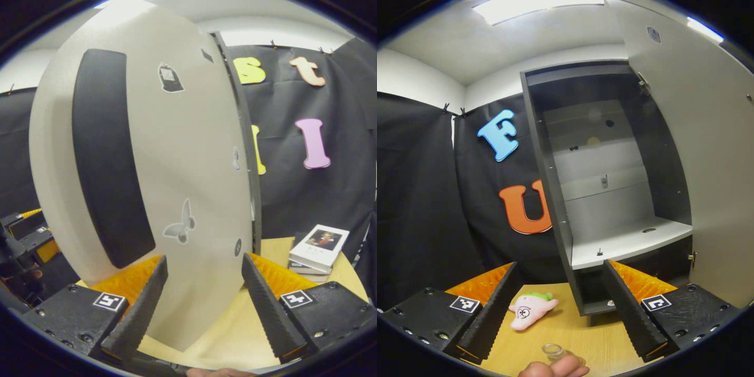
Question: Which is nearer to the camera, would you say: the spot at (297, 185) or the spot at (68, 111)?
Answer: The spot at (68, 111)

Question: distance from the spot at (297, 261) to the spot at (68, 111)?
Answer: 25.8 inches

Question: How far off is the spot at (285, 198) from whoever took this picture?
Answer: 30.6 inches

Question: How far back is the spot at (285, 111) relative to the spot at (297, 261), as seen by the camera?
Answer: 11.3 inches

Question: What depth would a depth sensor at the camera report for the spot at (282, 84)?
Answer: 26.9 inches

